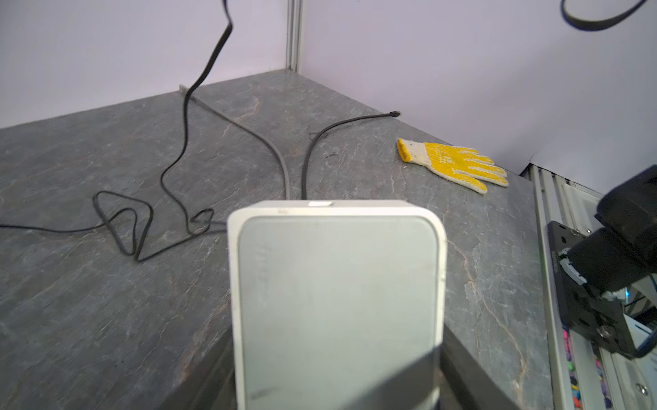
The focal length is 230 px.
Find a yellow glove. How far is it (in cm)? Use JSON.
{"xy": [455, 163], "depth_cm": 47.1}
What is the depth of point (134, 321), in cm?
19.3
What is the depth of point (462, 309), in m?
0.258
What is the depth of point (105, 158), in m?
0.315
